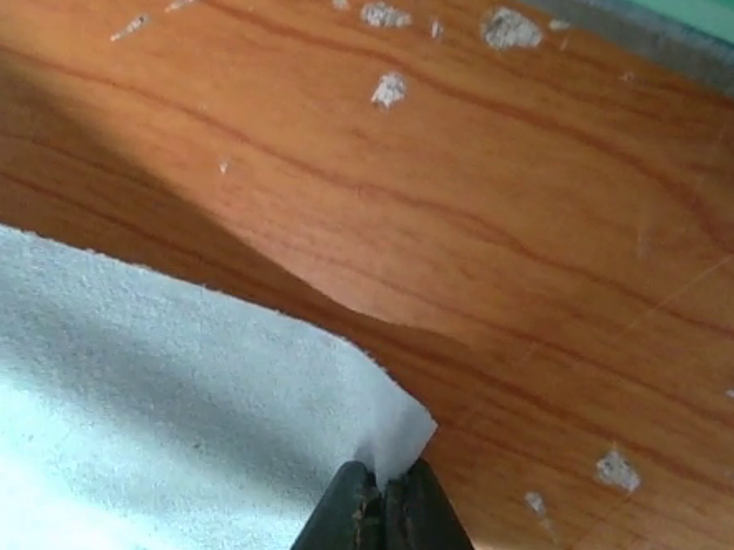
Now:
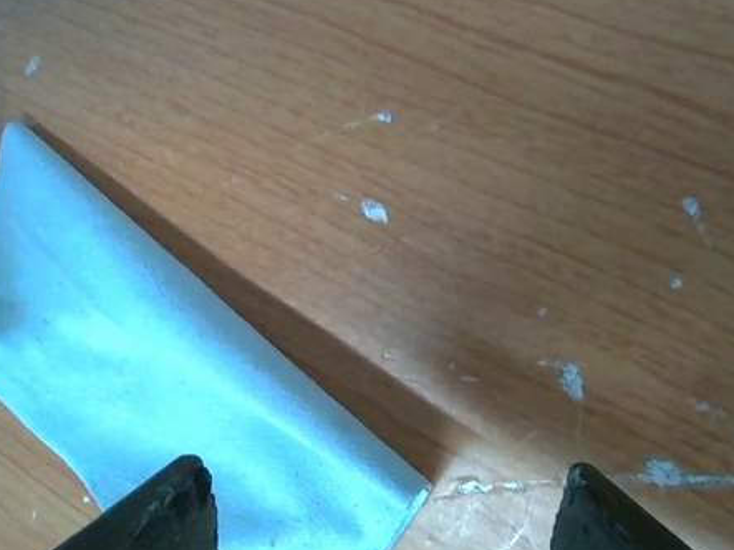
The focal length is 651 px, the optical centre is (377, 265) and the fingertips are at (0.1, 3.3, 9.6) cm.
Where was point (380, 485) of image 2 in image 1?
out of view
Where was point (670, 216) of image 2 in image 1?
[513, 510]
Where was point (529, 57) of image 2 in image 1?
[339, 327]
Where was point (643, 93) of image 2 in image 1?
[473, 379]
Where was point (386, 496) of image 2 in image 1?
out of view
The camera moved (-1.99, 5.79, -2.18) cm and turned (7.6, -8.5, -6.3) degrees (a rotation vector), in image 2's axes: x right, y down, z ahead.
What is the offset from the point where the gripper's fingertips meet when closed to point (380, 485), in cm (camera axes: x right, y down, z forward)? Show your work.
Same point in image 1: out of view, so can't triangulate
Depth ≈ 13.0 cm
Right of the camera = (x - centre x) * depth / focal length = (380 - 377) * 13.0 / 651 = 0.1 cm
Down from the camera = (y - centre y) * depth / focal length = (485 - 265) * 13.0 / 651 = 4.4 cm
Offset = (right, down, depth) - fingertips = (0.1, 4.4, 13.0) - (0.1, 3.3, 9.6) = (0.0, 1.1, 3.4) cm
Between the fingers? no
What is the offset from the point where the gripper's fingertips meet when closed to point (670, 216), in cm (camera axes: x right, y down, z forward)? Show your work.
Same point in image 1: (513, 510)
Lens distortion: small
Without the rotation = (513, 510) rotated by (-7.6, 8.5, 6.3) degrees = (594, 649)
Parallax in y = 649 - 216 = 433 px
Pixels from centre = 649 - 265 = 384 px
Depth = (focal length * move down - pixels from centre * move ahead) / parallax = (651 * 5.79 - 384 * (-2.18)) / 433 = (3769.29 - (-837.12)) / 433 = 4606.41 / 433 = 10.6 cm
Right of the camera = (x - centre x) * depth / focal length = (670 - 377) * 10.6 / 651 = 4.8 cm
Down from the camera = (y - centre y) * depth / focal length = (216 - 265) * 10.6 / 651 = -0.8 cm
Offset = (right, down, depth) - fingertips = (4.8, -0.8, 10.6) - (0.1, 3.3, 9.6) = (4.7, -4.1, 1.0) cm
Between the fingers? no
